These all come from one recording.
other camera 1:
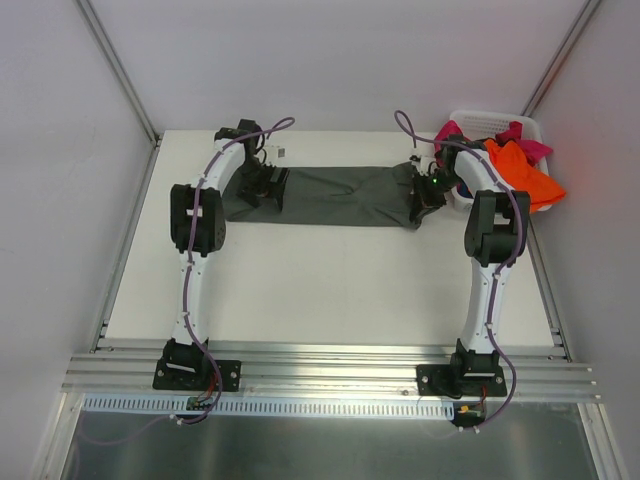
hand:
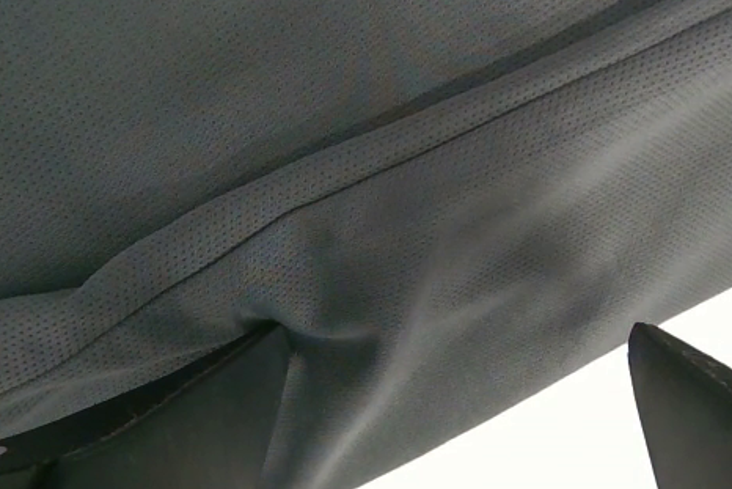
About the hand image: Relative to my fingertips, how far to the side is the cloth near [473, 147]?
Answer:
0.2 inches to the right.
